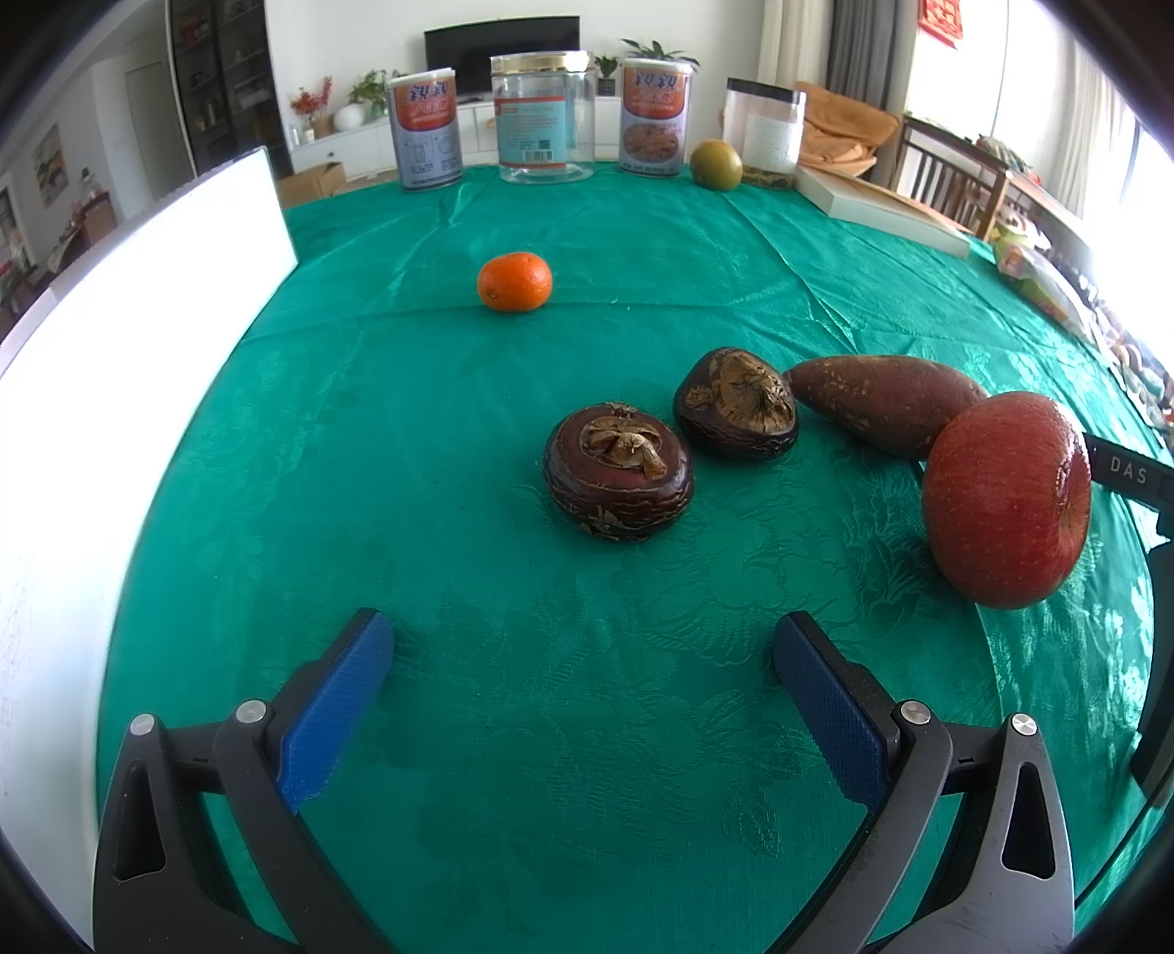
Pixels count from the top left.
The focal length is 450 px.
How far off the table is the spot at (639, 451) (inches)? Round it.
Approximately 1 inch.

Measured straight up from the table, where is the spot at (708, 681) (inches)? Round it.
Approximately 0 inches.

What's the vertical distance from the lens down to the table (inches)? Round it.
Approximately 4 inches.

